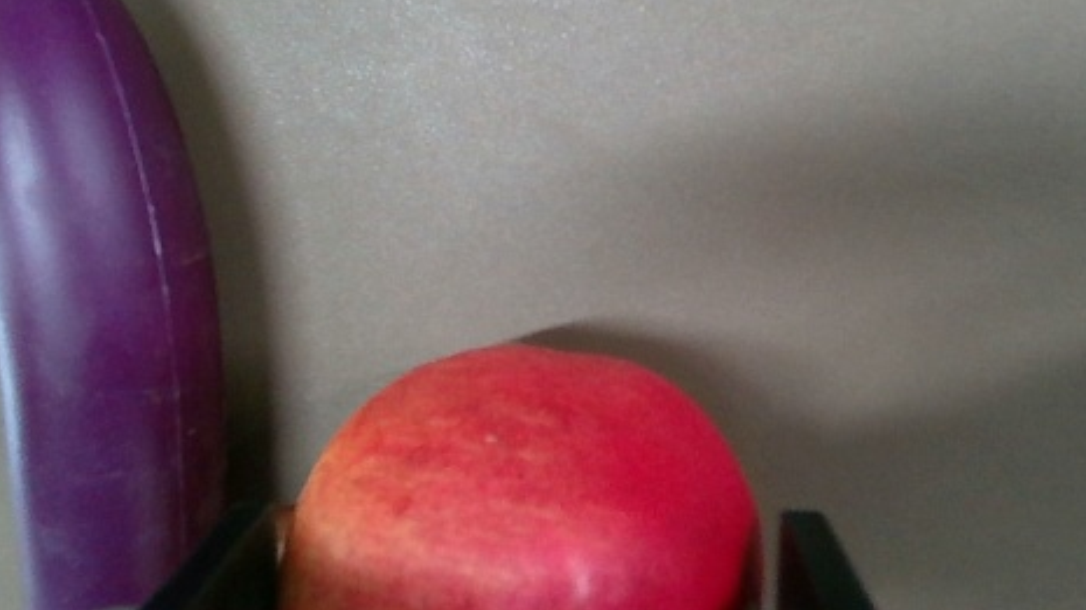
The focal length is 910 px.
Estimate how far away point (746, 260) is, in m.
0.180
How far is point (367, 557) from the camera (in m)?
0.131
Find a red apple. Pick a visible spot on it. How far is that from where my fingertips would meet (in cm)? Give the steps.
Where the fingertips would meet: at (537, 534), depth ≈ 16.4 cm
Red apple: at (519, 541), depth ≈ 12.7 cm
Ahead = object depth - fingertip depth = 12.7 - 16.4 = -3.7 cm
Right of the fingertips ≈ 0.0 cm
Down from the fingertips ≈ -1.2 cm
Total distance = sqrt(ahead^2 + right^2 + down^2) = sqrt((-3.7)^2 + 0.0^2 + (-1.2)^2) = 3.9 cm
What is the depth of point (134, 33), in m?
0.174
